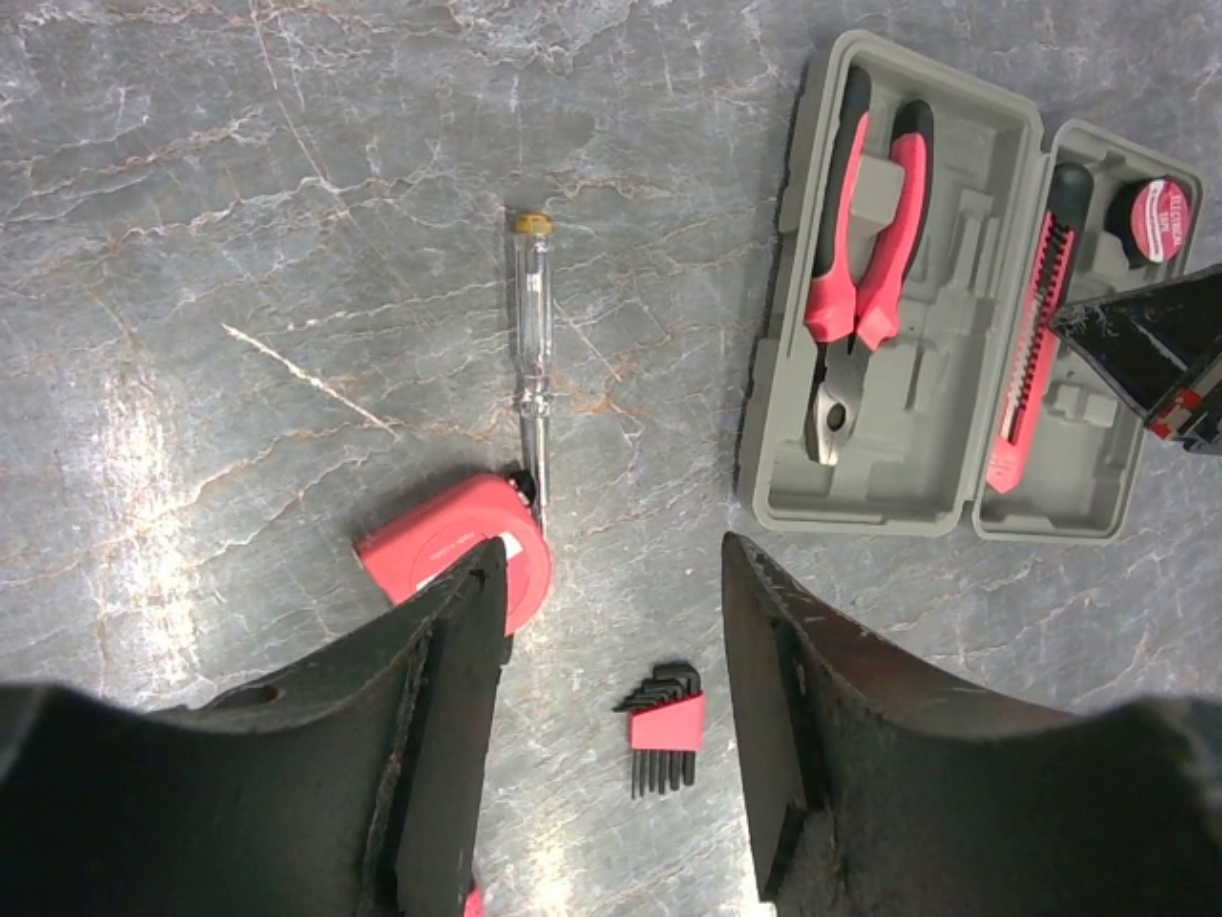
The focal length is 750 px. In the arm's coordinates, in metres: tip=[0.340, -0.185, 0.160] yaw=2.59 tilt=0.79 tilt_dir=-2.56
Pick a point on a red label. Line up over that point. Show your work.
Red label: pixel (1159, 218)
Spot straight below the gripper: (460, 455)
Offset right in the image ≈ 0.358 m
Offset up in the image ≈ 0.104 m
Image right, in the arm's axes = (cos(yaw), sin(yaw)) = (cos(2.59), sin(2.59)) = (-0.852, 0.524)
Image up, in the arm's axes = (-sin(yaw), cos(yaw)) = (-0.524, -0.852)
Move = offset right × image right + offset up × image up = 0.358 × (-0.852, 0.524) + 0.104 × (-0.524, -0.852) = (-0.360, 0.099) m
New position = tip + move = (0.340, -0.185) + (-0.360, 0.099) = (-0.020, -0.086) m
Length of the move = √((-0.360)² + 0.099²) = 0.373 m
Lined up before the move (within 0.02 m)? 0.373 ≥ 0.02, so no
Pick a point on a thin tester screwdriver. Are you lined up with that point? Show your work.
Thin tester screwdriver: pixel (531, 234)
Spot straight below the gripper: (460, 455)
Offset right in the image ≈ 0.026 m
Offset up in the image ≈ 0.080 m
Image right, in the arm's axes = (cos(yaw), sin(yaw)) = (cos(2.59), sin(2.59)) = (-0.852, 0.524)
Image up, in the arm's axes = (-sin(yaw), cos(yaw)) = (-0.524, -0.852)
Move = offset right × image right + offset up × image up = 0.026 × (-0.852, 0.524) + 0.080 × (-0.524, -0.852) = (-0.064, -0.055) m
New position = tip + move = (0.340, -0.185) + (-0.064, -0.055) = (0.276, -0.240) m
Length of the move = √((-0.064)² + (-0.055)²) = 0.084 m
Lined up (within 0.02 m)? 0.084 ≥ 0.02, so no
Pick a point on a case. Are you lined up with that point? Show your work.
Case: pixel (909, 472)
Spot straight below the gripper: (460, 455)
Offset right in the image ≈ 0.215 m
Offset up in the image ≈ -0.021 m
Image right, in the arm's axes = (cos(yaw), sin(yaw)) = (cos(2.59), sin(2.59)) = (-0.852, 0.524)
Image up, in the arm's axes = (-sin(yaw), cos(yaw)) = (-0.524, -0.852)
Move = offset right × image right + offset up × image up = 0.215 × (-0.852, 0.524) + (-0.021) × (-0.524, -0.852) = (-0.172, 0.131) m
New position = tip + move = (0.340, -0.185) + (-0.172, 0.131) = (0.168, -0.054) m
Length of the move = √((-0.172)² + 0.131²) = 0.216 m
Lined up (within 0.02 m)? 0.216 ≥ 0.02, so no
